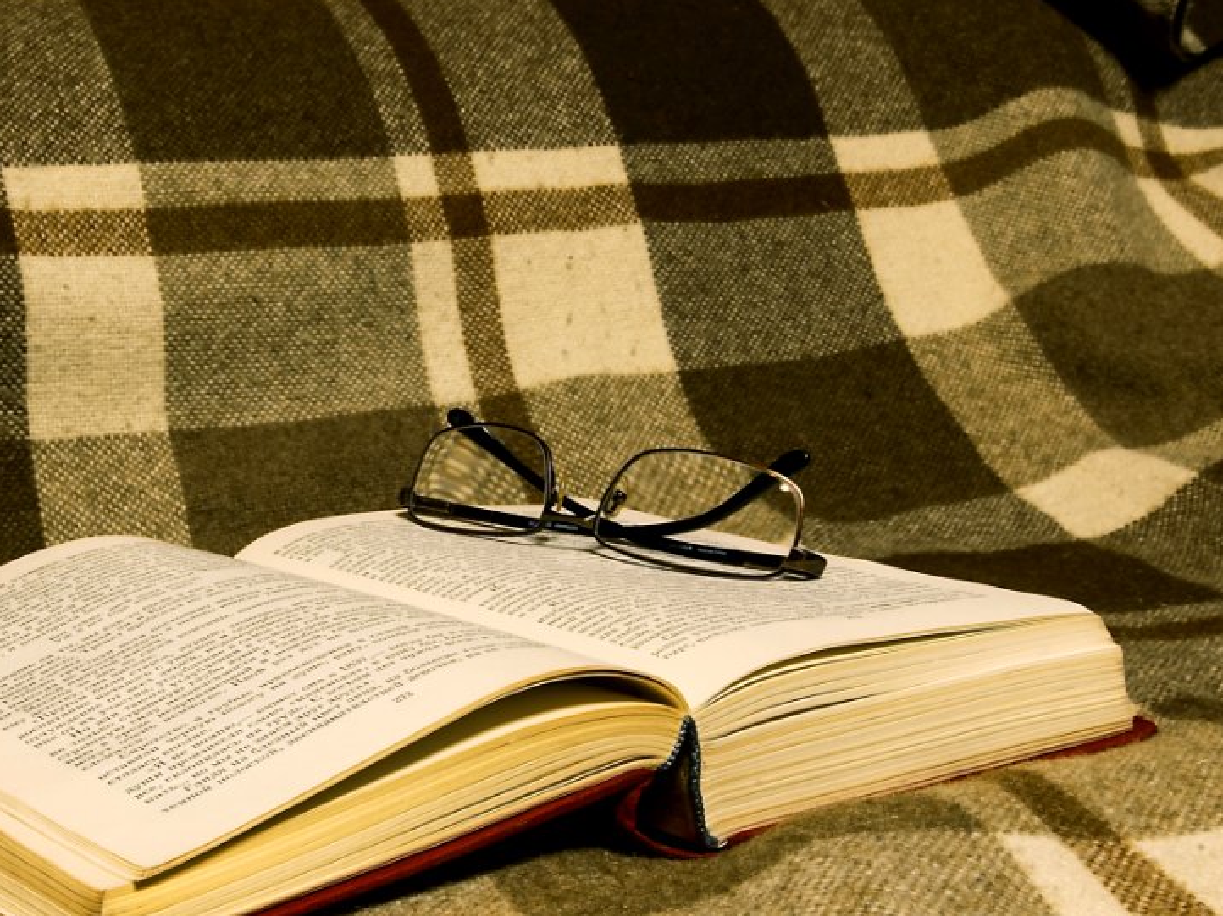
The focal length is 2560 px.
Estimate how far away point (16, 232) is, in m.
0.95
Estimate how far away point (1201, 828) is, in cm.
68.7
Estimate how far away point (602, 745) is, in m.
0.66
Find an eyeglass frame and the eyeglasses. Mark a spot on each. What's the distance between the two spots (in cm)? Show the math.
Eyeglass frame: pixel (600, 520), depth ≈ 83.5 cm
Eyeglasses: pixel (629, 503), depth ≈ 92.2 cm
Offset across the image ≈ 1.7 cm
Depth offset = 92.2 − 83.5 = 8.7 cm
Straight-line distance = √(offset across the image² + depth offset²) = √(1.7² + 8.7²) = 8.9 cm
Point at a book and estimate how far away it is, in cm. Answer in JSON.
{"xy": [371, 725], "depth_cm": 63.4}
